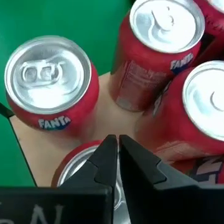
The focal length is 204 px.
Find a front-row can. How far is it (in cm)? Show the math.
Pixel: (48, 78)
Edges: (4, 73), (98, 94)
Apparent size = √((98 - 4)² + (94 - 73)²) = 96 px
Actual size ≈ 6.1 cm
Depth = focal length × actual size / apparent size = 204 × 6.1 / 96 = 13.0 cm
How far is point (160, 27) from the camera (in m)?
0.142
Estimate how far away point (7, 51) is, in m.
0.315
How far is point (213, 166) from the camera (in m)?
0.138
